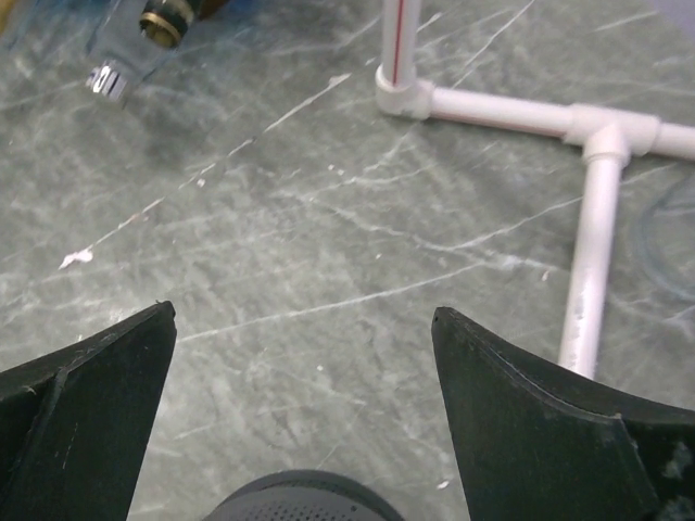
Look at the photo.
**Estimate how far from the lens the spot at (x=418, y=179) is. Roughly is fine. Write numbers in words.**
Forty-three centimetres.

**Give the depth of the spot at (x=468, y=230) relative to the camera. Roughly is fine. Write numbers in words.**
Forty-one centimetres.

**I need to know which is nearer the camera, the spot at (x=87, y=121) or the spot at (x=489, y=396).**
The spot at (x=489, y=396).

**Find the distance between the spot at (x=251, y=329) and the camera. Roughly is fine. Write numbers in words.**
Forty centimetres.

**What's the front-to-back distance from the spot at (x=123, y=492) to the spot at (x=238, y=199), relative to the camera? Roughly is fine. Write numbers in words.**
Thirty-two centimetres.

